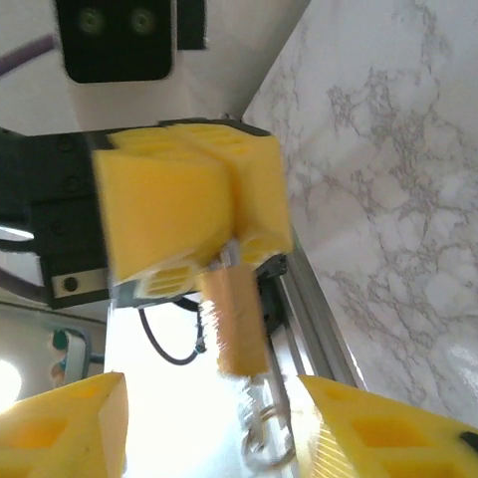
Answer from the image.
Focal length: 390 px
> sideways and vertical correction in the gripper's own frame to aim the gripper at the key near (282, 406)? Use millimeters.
The gripper should go 62 millimeters right and 201 millimeters down.
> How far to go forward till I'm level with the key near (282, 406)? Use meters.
The key near (282, 406) is 0.181 meters ahead.
